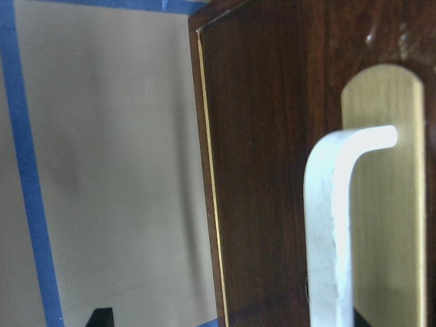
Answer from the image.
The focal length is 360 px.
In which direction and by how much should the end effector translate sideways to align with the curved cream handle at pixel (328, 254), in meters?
right by 0.034

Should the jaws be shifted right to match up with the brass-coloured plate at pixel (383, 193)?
yes

